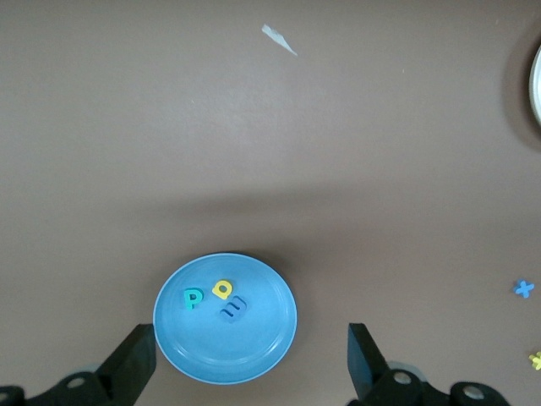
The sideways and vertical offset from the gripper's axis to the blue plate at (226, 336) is 6 cm left and 15 cm down.
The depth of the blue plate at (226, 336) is 48 cm.
